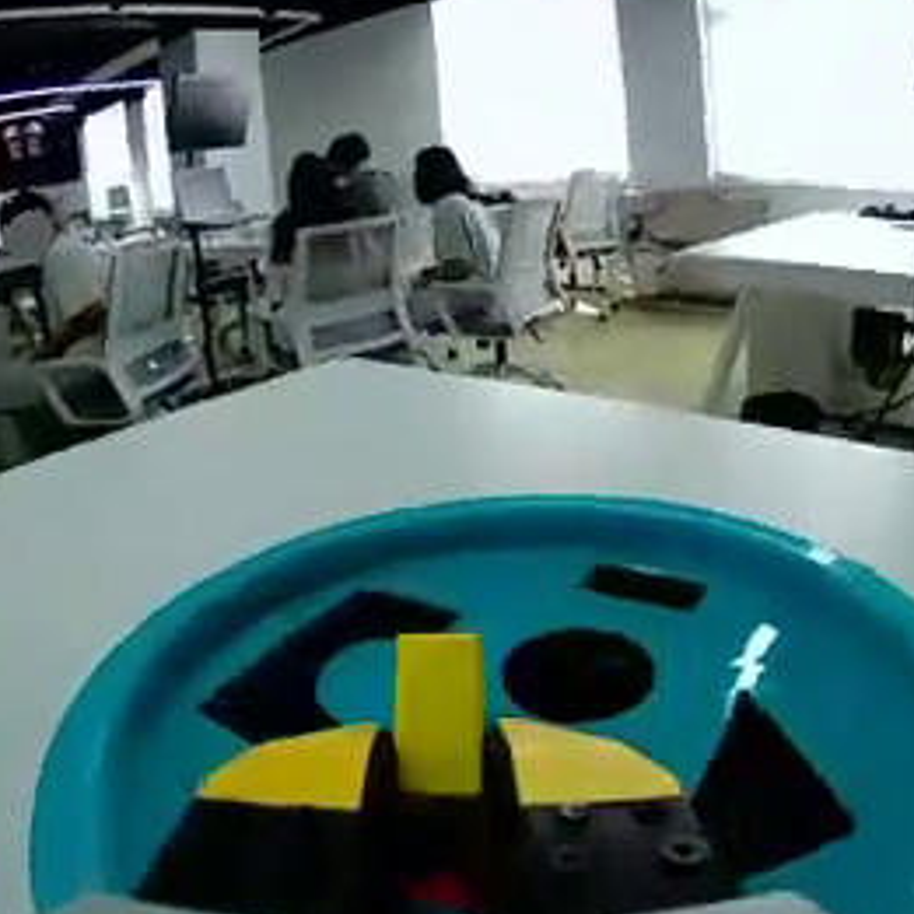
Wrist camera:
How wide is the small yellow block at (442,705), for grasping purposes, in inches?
0.6 in
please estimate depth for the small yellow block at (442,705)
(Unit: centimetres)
11.7 cm
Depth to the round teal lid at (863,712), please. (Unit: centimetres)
12.4 cm
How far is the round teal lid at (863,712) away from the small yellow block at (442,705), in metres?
0.090 m
